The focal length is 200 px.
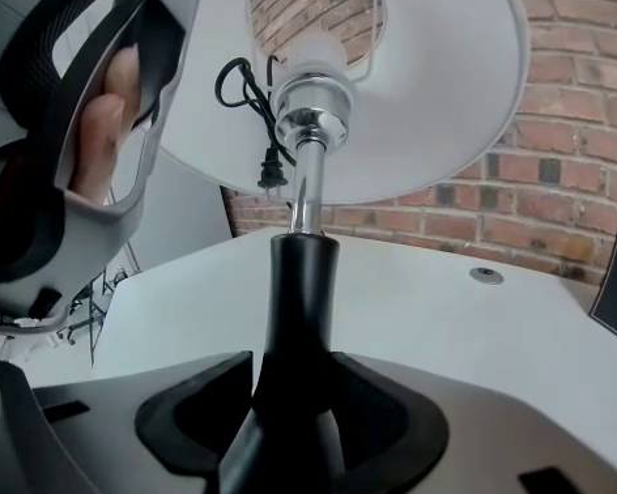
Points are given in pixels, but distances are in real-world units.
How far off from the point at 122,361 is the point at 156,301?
0.172m

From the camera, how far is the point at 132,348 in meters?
0.211

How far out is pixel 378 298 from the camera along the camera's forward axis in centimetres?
27.6

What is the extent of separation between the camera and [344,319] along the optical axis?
0.809ft

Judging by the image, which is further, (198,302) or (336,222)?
(336,222)

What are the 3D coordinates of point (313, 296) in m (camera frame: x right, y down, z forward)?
(0.002, 0.023, 0.091)

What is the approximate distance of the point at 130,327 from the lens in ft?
0.848

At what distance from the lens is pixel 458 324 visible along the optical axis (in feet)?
0.653

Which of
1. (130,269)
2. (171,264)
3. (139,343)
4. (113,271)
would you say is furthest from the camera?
(113,271)

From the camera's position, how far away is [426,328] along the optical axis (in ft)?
0.676

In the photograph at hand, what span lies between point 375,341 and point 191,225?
92.1 centimetres

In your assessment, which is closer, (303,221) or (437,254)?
(303,221)

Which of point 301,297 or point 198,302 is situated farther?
point 198,302

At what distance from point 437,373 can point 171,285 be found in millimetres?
517

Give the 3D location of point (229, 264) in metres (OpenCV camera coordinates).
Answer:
(-0.202, 0.045, 0.478)

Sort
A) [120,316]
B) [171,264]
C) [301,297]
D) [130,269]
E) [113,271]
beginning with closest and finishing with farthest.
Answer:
[301,297], [120,316], [171,264], [130,269], [113,271]

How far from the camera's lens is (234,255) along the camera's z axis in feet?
1.760

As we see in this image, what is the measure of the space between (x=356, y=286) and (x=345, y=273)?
4.9cm

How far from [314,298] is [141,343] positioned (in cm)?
31.6

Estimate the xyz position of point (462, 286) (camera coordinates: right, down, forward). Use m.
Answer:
(0.236, 0.058, 0.263)

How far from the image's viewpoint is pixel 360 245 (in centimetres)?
47.8

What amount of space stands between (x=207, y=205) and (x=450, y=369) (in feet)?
3.357

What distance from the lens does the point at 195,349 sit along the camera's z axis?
21.5cm
